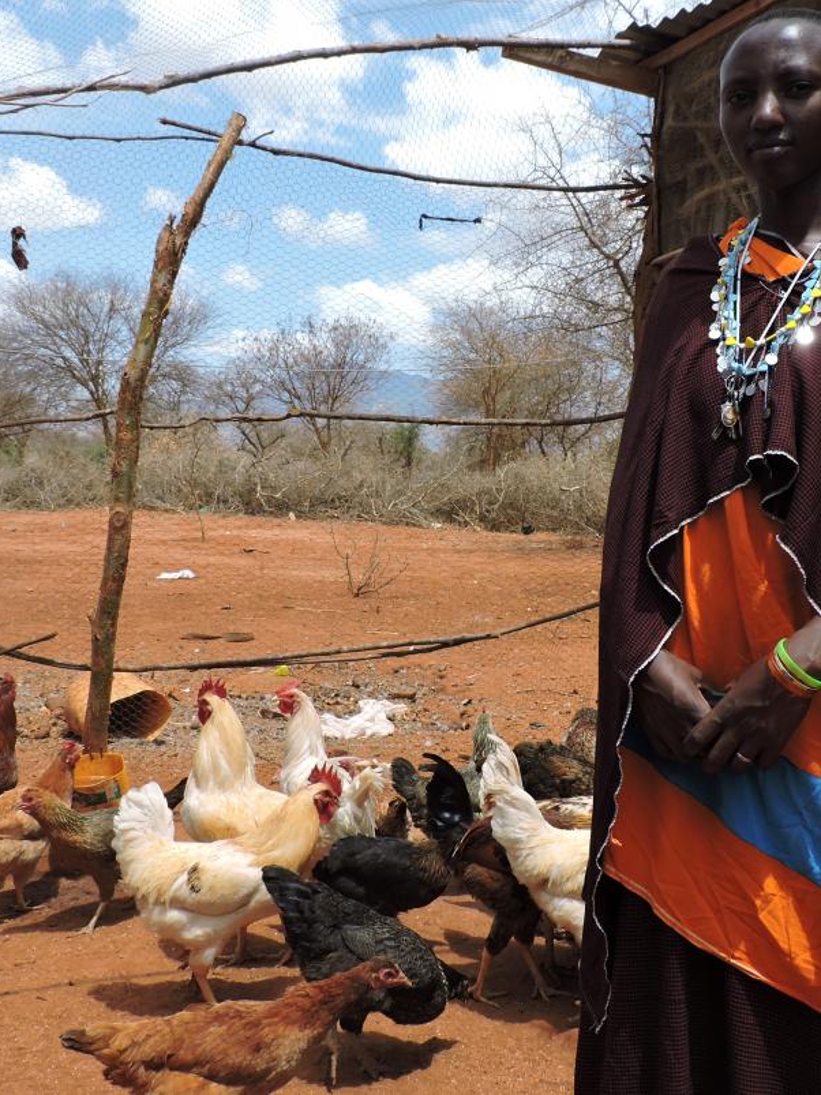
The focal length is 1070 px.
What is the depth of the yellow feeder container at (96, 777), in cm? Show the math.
Endpoints: (99, 751), (99, 809)
Real size ≈ 24.6 cm
Size in pixels = 809 - 751 = 58 px
Depth = focal length * real size / size in pixels = 1070 * 24.6 / 58 = 453.8 cm
